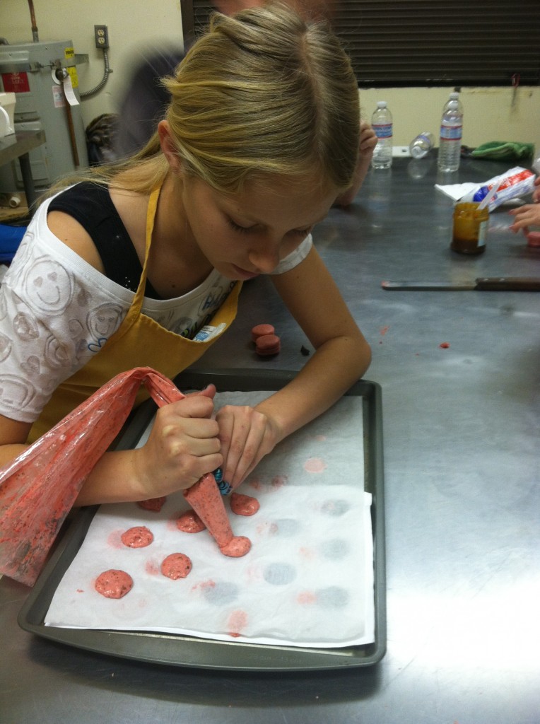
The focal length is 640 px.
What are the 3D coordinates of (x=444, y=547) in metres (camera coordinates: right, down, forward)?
(0.20, 0.21, 0.75)

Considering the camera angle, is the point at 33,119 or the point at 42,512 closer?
the point at 42,512

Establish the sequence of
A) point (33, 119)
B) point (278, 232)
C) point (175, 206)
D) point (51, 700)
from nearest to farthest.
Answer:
1. point (51, 700)
2. point (278, 232)
3. point (175, 206)
4. point (33, 119)

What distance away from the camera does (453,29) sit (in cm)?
319

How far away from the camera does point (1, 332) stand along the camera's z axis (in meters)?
0.85

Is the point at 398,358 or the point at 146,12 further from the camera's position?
the point at 146,12

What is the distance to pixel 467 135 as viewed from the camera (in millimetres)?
3418

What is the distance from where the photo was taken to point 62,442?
0.79 m

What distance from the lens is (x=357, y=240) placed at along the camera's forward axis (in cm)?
169

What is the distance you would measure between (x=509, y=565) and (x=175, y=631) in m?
0.37

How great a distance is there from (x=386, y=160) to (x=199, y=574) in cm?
194

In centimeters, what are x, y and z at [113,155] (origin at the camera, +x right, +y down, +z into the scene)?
(-42, -55, 171)

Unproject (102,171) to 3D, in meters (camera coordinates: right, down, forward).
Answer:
(-0.28, -0.32, 1.07)

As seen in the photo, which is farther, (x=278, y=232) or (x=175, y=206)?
(x=175, y=206)

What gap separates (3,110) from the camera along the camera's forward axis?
2.77 m

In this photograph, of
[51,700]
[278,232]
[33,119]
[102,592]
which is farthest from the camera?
[33,119]

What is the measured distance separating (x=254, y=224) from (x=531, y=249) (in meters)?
1.00

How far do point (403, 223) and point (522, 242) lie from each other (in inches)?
12.6

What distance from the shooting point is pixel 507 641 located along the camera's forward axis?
0.64 metres

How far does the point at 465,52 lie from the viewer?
127 inches

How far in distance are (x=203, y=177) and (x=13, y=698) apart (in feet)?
1.99

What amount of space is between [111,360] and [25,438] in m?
0.21

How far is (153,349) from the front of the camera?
41.9 inches
